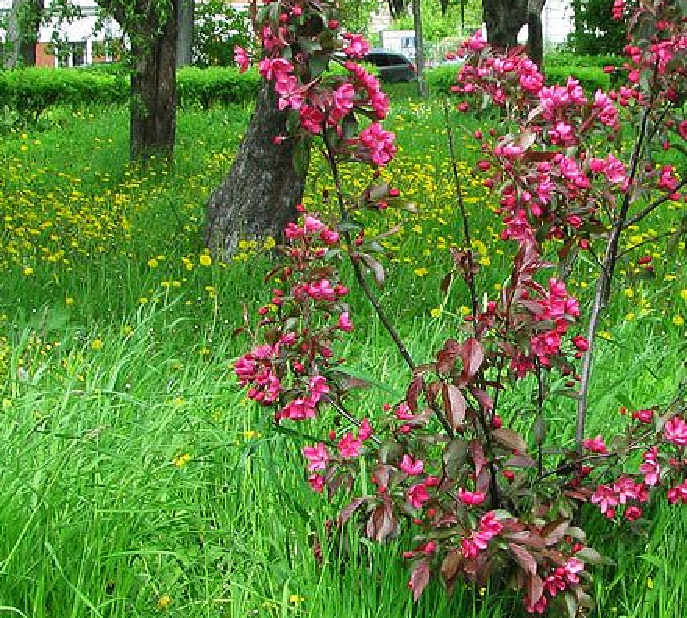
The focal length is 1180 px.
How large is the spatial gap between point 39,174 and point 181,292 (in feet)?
20.5

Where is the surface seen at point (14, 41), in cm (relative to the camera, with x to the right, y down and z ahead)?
(-266, -220, 992)

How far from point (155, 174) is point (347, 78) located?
8806 mm

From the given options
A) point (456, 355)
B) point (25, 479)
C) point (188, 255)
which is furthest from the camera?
point (188, 255)

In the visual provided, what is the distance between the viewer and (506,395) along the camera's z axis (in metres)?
3.28

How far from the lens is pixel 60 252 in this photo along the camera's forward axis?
6690 mm

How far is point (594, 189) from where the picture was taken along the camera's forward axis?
8.63 ft

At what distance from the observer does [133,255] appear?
6.62 meters

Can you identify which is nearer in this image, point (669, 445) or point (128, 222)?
point (669, 445)

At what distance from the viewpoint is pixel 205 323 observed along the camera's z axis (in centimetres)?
527

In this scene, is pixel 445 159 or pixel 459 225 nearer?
pixel 459 225

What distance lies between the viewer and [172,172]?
11163 mm

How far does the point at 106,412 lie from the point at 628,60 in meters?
1.93

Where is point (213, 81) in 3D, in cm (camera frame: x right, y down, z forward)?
(-240, -425, 2223)

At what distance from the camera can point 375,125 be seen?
2.57 meters

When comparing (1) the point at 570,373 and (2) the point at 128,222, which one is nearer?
(1) the point at 570,373

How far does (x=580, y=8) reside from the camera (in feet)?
98.7

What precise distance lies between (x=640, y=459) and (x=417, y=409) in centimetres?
57

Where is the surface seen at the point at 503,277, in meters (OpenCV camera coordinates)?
(0.73, -0.15, 5.35)

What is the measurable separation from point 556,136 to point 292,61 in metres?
0.59

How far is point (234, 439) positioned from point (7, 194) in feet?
22.0

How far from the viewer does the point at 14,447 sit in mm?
3166

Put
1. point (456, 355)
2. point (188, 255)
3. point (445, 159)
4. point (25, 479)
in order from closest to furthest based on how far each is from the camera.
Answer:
point (456, 355) → point (25, 479) → point (188, 255) → point (445, 159)
